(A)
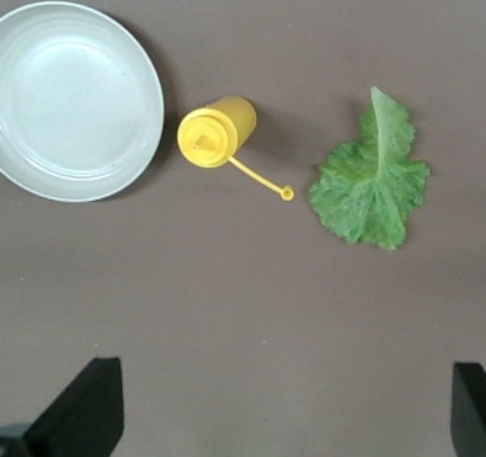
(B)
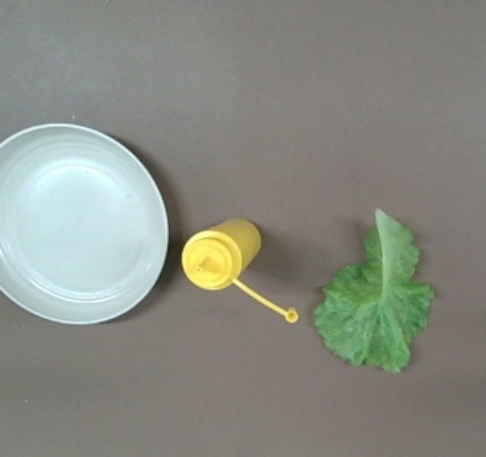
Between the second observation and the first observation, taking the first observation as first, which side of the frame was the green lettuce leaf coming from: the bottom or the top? the top
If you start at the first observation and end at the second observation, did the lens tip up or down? up
